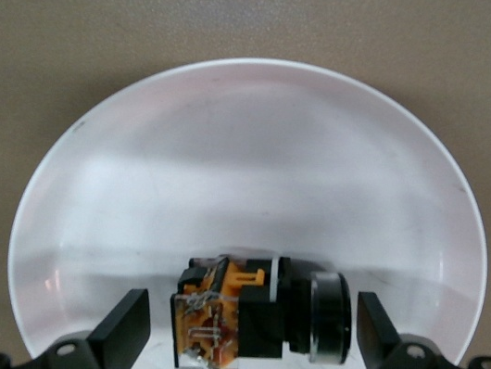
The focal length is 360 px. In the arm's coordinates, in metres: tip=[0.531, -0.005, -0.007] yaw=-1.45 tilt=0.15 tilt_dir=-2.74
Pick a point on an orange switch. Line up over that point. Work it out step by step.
Orange switch: at (260, 312)
Spot straight below the gripper: (256, 300)
Gap right in the picture ≈ 0.002 m
Gap up in the picture ≈ 0.015 m (as if seen from straight overhead; perspective puts the point's pixel below the landing spot)
Picture right, in the arm's axes = (cos(yaw), sin(yaw)) = (cos(-1.45), sin(-1.45)) = (0.121, -0.993)
Picture up, in the arm's axes = (-sin(yaw), cos(yaw)) = (0.993, 0.121)
Move = gap right × picture right + gap up × picture up = 0.002 × (0.121, -0.993) + 0.015 × (0.993, 0.121) = (0.015, 0.000) m
New position = tip + move = (0.531, -0.005) + (0.015, 0.000) = (0.546, -0.005) m
Distance to move = √(0.015² + 0.000²) = 0.015 m
Lined up to begin with (within 0.02 m)? 0.015 < 0.02, so yes
